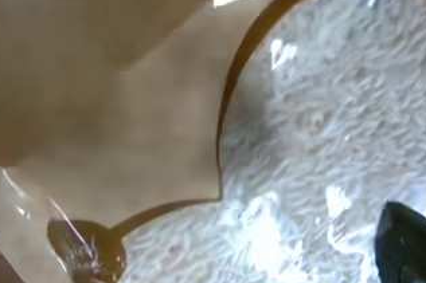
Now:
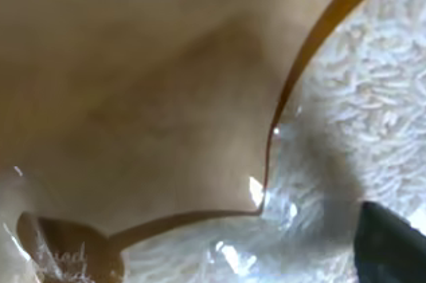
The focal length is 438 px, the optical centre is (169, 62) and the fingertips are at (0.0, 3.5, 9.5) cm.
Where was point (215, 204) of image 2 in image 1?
[185, 195]
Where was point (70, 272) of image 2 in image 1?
[87, 262]
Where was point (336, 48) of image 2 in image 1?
[257, 70]
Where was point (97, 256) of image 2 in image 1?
[104, 245]
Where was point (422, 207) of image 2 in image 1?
[359, 184]
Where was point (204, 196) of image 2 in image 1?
[175, 189]
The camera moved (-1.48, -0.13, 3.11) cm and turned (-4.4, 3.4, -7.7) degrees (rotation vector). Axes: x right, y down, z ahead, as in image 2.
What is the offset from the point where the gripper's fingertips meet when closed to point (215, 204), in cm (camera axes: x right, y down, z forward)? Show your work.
In image 1: (185, 195)
Lens distortion: small
Corrected for the turn = (185, 195) rotated by (4.4, -3.4, 7.7) degrees = (144, 158)
Disparity in x = 144 - 215 = -71 px
Pixels from centre = 144 - 169 = -25 px
Depth = (focal length * move right - pixels from centre * move ahead) / disparity = (438 * (-1.48) - (-25) * 3.11) / (-71) = (-648.24 - (-77.75)) / (-71) = -570.49 / (-71) = 8.0 cm
Right of the camera = (x - centre x) * depth / focal length = (215 - 169) * 8.0 / 438 = 0.8 cm
Down from the camera = (y - centre y) * depth / focal length = (204 - 62) * 8.0 / 438 = 2.6 cm
Offset = (right, down, depth) - fingertips = (0.8, 2.6, 8.0) - (0.0, 3.5, 9.5) = (0.8, -0.9, -1.5) cm
Is that point where the fingertips would close? maybe
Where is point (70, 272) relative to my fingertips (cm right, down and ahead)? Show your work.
In image 1: (87, 262)
Lens distortion: small
Corrected for the turn = (87, 262) rotated by (4.4, -3.4, 7.7) degrees = (39, 211)
Disparity in y = 211 - 272 = -61 px
Pixels from centre = 211 - 62 = 149 px
Depth = (focal length * move down - pixels from centre * move ahead) / disparity = (438 * (-0.13) - 149 * 3.11) / (-61) = (-56.94 - 463.39) / (-61) = -520.33 / (-61) = 8.5 cm
Right of the camera = (x - centre x) * depth / focal length = (70 - 169) * 8.5 / 438 = -1.9 cm
Down from the camera = (y - centre y) * depth / focal length = (272 - 62) * 8.5 / 438 = 4.1 cm
Offset = (right, down, depth) - fingertips = (-1.9, 4.1, 8.5) - (0.0, 3.5, 9.5) = (-1.9, 0.6, -1.0) cm
Is that point where the fingertips would close? yes
